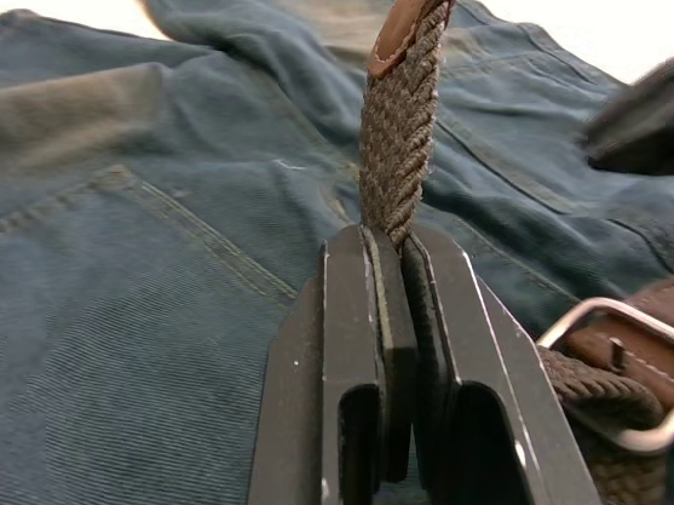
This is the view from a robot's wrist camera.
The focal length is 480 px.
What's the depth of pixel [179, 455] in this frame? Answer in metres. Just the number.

0.146

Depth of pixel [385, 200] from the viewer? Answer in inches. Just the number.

3.5

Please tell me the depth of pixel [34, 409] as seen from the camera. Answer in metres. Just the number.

0.152

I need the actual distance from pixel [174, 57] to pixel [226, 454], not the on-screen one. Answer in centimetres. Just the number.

26.3

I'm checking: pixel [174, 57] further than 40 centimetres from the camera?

no

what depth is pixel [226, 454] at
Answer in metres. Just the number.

0.148

